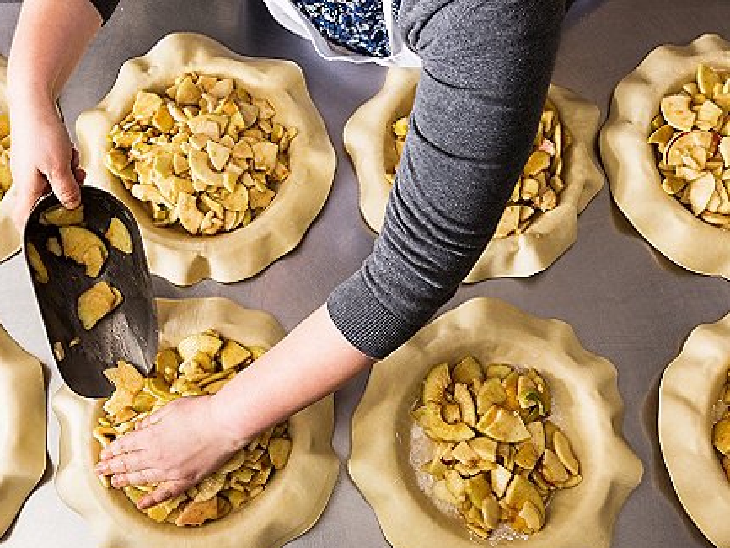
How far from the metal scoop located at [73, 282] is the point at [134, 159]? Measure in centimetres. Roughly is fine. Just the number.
22
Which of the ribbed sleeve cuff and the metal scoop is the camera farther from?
metal scoop
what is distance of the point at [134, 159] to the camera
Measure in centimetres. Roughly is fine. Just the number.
177
